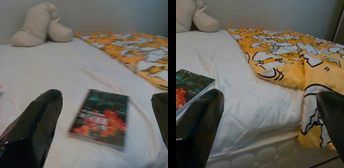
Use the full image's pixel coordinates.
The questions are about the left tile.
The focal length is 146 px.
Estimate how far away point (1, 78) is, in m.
0.62
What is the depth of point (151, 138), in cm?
37.5
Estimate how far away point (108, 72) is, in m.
0.69
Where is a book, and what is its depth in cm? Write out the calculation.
Location: (102, 117)
Endpoints: (80, 108), (126, 124)
Span in pixels = √((126 - 80)² + (124 - 108)²) = 49 px
Actual span ≈ 14.3 cm
Distance = focal length × actual span / span in pixels = 146 × 14.3 / 49 = 42.6 cm
